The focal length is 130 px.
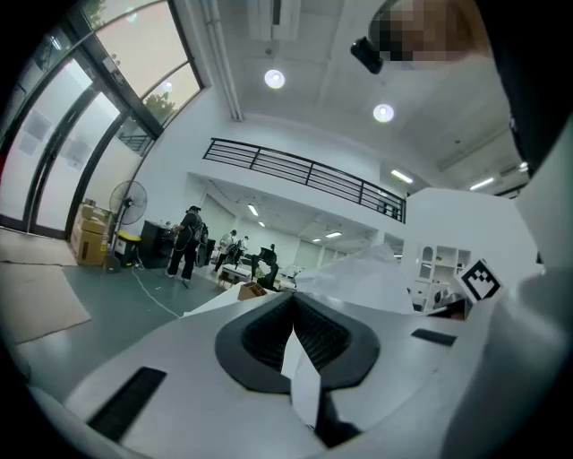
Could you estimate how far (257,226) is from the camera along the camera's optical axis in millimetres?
6556

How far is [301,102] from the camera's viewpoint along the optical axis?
10.585ft

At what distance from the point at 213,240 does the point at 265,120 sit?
4615 mm

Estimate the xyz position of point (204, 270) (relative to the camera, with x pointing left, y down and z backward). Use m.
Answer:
(2.631, 1.320, -3.673)

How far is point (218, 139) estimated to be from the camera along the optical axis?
338.4 centimetres

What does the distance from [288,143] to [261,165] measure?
3.646 ft

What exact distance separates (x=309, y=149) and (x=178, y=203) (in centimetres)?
398.4

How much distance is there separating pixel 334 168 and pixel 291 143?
4.766 ft

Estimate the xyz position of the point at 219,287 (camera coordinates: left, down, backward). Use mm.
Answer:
(1663, 1419, -2850)

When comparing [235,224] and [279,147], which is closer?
[279,147]

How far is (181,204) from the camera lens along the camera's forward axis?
3140mm

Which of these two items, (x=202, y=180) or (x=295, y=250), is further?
(x=295, y=250)

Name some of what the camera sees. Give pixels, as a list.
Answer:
- narrow white paper strip [304, 381]
- sheet [376, 279]

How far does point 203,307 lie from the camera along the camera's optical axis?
0.61 metres

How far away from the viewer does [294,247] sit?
6577 millimetres

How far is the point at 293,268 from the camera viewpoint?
6.41 meters

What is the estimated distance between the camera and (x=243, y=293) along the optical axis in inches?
34.56

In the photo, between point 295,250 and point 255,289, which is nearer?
point 255,289
